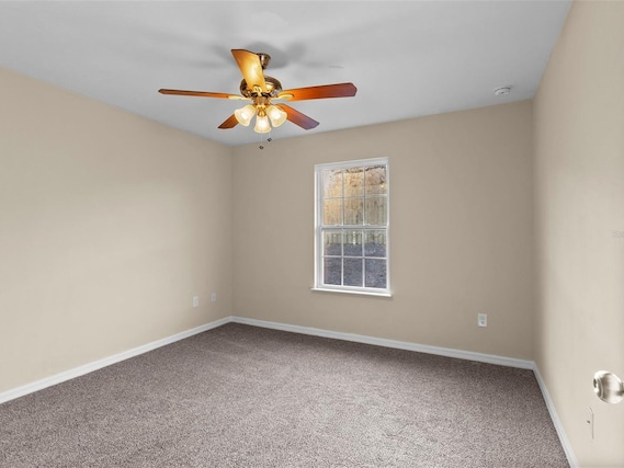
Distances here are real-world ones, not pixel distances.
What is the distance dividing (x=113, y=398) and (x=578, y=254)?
313 centimetres

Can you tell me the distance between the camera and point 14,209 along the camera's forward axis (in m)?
2.63

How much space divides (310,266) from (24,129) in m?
3.01

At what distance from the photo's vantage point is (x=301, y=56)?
2.47 metres

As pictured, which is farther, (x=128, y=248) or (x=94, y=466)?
(x=128, y=248)

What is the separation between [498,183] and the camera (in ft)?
11.3

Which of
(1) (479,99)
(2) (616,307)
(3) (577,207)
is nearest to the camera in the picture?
(2) (616,307)

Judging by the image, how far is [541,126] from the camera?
9.45ft

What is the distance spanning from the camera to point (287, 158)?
178 inches

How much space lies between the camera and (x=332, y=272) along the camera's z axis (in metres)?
4.39

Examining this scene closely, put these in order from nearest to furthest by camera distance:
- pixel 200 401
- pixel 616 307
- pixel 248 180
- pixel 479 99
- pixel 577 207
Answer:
1. pixel 616 307
2. pixel 577 207
3. pixel 200 401
4. pixel 479 99
5. pixel 248 180

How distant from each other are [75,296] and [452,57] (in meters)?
3.52

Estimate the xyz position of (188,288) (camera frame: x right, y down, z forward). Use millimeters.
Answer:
(-1457, 644, 4216)

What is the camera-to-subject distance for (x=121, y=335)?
11.3 feet

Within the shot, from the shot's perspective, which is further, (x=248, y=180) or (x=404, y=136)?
(x=248, y=180)

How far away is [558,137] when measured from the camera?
2257mm

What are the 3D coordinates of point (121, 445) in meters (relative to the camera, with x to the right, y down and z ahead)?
(-1.11, 1.23, 2.08)

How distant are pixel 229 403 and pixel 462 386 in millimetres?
1821

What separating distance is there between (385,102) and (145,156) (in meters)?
2.44

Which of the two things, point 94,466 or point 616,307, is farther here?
point 94,466

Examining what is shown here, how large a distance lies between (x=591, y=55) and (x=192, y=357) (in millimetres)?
3649

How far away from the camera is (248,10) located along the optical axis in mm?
1981

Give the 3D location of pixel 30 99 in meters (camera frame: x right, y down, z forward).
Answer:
(-2.17, -1.04, 2.73)
